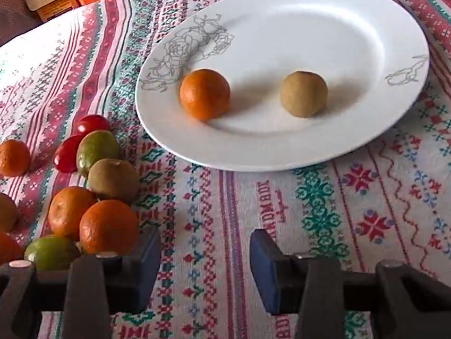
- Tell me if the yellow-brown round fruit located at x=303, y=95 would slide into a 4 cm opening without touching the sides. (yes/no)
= Yes.
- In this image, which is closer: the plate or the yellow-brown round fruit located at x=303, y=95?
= yellow-brown round fruit
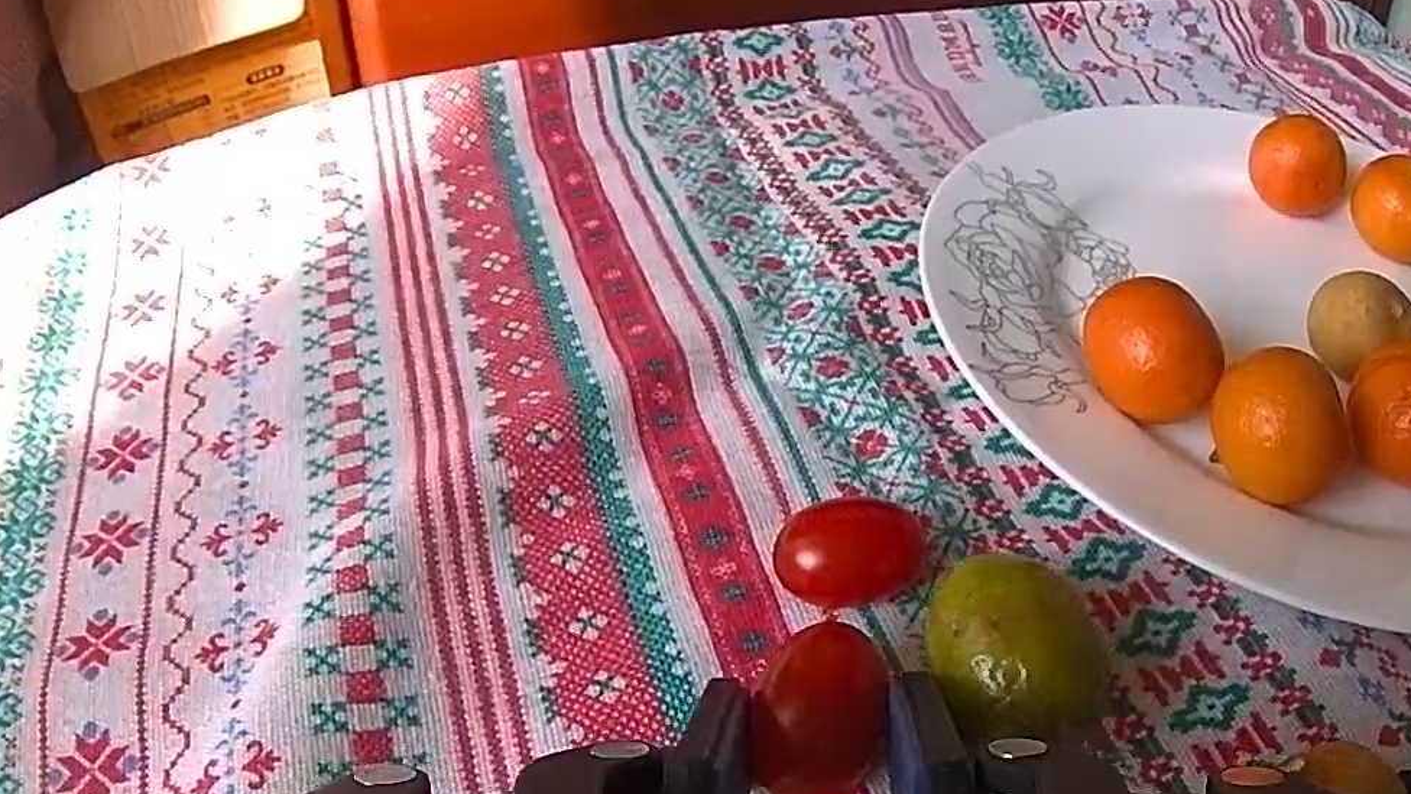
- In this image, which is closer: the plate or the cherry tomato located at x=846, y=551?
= cherry tomato
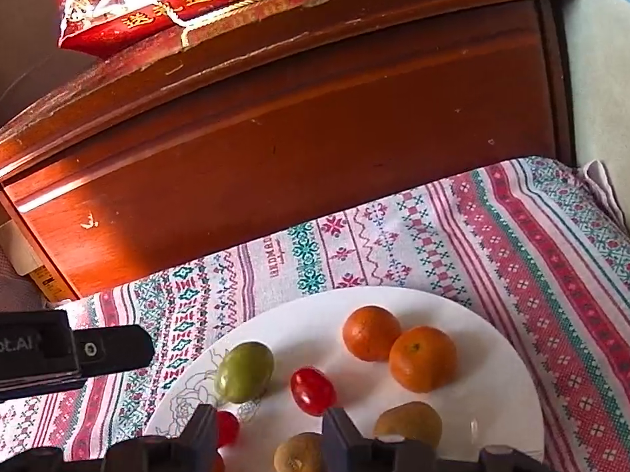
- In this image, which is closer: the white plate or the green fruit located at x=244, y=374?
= white plate
